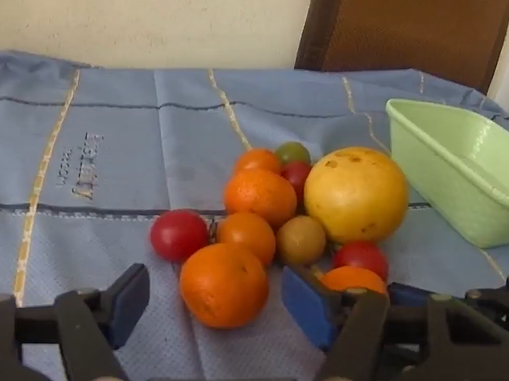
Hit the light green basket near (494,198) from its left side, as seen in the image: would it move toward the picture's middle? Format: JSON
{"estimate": "no"}
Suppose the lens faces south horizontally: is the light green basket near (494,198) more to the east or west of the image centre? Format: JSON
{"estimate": "west"}
